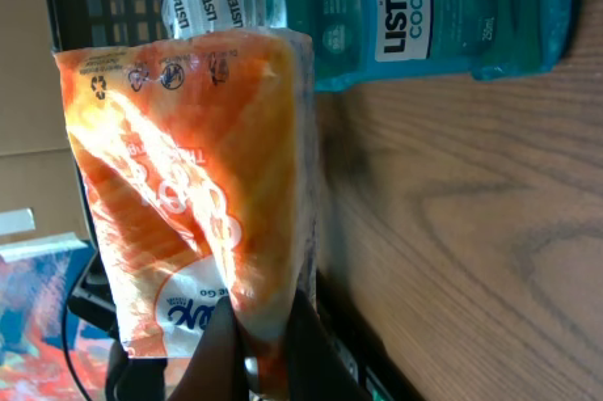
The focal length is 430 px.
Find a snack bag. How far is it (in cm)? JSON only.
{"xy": [192, 125], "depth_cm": 7.8}
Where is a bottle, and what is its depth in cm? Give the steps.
Location: (412, 7)
Edges: (163, 14), (569, 14)
Apparent span = 569 - 163 = 406 px
Real span ≈ 16.9 cm
Distance from the camera = focal length · real span / apparent span = 430 · 16.9 / 406 = 17.9 cm
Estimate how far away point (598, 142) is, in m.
0.18
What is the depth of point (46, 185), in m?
0.94
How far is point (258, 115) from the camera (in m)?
0.08
